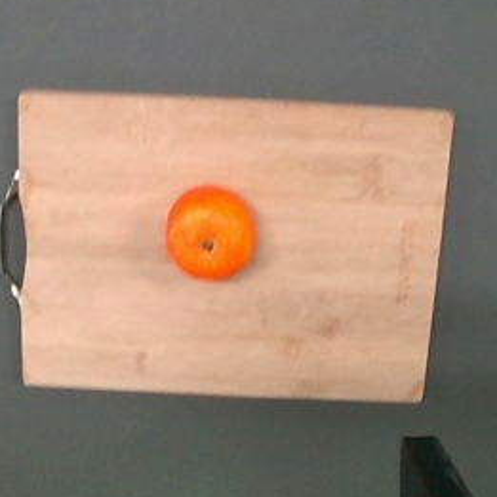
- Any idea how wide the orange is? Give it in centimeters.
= 6.3
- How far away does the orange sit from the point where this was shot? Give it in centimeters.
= 52.4
